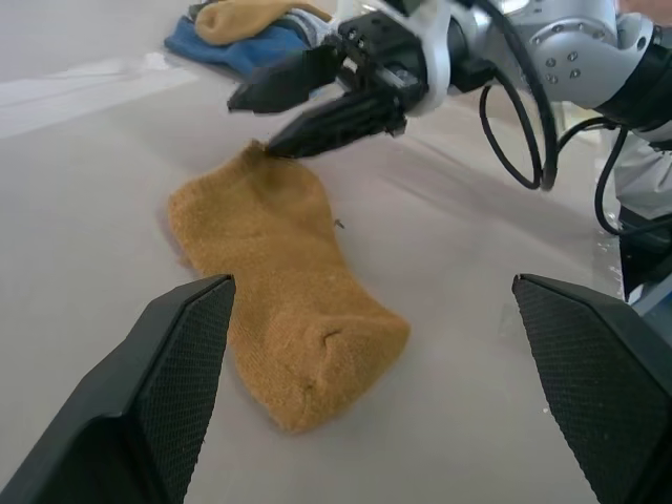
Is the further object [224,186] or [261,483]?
[224,186]

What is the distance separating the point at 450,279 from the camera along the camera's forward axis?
236 mm

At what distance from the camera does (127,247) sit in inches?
7.62

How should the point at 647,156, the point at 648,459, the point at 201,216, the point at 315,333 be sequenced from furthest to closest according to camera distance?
the point at 647,156 → the point at 201,216 → the point at 315,333 → the point at 648,459

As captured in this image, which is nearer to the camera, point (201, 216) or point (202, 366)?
point (202, 366)

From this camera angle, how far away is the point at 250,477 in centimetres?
13.5

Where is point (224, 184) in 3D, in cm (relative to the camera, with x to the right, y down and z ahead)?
(-5.9, -3.8, 22.1)

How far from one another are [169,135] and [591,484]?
0.280 meters

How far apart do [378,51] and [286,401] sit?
0.180m

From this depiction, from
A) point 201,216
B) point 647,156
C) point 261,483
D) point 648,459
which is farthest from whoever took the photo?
point 647,156

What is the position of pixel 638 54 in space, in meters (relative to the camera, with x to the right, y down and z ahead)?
(0.171, -0.113, 0.230)

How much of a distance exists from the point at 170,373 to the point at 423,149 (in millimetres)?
325

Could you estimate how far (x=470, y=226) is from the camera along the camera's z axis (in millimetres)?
285

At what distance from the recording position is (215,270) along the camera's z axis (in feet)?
0.609

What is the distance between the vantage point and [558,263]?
0.281 m

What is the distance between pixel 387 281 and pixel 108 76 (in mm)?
271

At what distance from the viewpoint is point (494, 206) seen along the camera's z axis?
0.315 metres

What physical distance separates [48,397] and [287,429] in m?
0.080

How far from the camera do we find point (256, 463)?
0.452 ft

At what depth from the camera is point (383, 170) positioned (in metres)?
0.311

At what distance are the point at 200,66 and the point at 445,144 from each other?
0.232m

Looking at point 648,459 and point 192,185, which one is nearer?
point 648,459

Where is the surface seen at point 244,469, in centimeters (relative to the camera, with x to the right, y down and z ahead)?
(-3.0, 7.1, 13.6)
